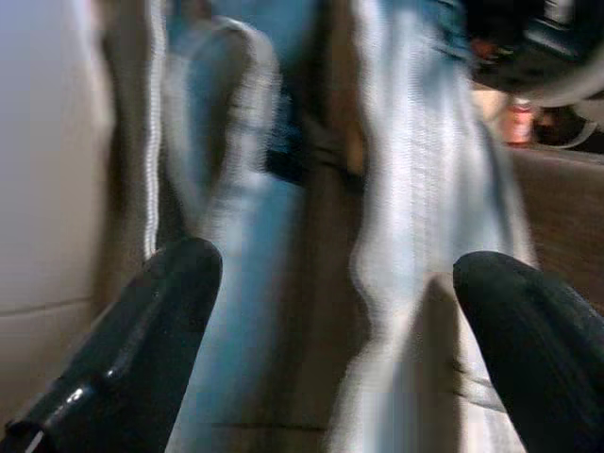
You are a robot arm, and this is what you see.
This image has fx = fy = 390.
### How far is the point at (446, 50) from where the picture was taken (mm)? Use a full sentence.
The camera sees the point at (446, 50) at a depth of 133 mm.

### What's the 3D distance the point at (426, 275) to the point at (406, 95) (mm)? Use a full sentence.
Measured in 3D, the distance from the point at (426, 275) to the point at (406, 95) is 55 mm.

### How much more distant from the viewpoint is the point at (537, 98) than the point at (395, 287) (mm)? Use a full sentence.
Along the optical axis, the point at (537, 98) is offset behind the point at (395, 287) by 68 mm.

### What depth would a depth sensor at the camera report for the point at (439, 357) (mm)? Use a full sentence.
The distance between the camera and the point at (439, 357) comes out to 98 mm.

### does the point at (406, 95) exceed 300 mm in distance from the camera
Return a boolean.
False

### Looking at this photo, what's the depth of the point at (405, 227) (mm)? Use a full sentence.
The point at (405, 227) has a depth from the camera of 106 mm.

